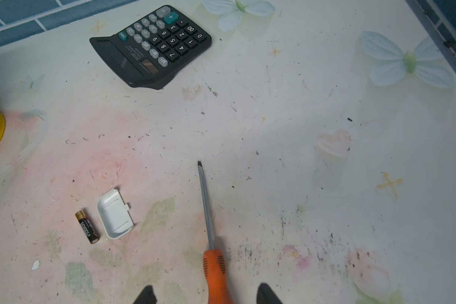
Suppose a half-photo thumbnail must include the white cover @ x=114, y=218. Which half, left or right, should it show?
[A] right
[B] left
[B] left
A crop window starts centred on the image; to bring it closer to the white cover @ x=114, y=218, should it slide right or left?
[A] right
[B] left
[B] left
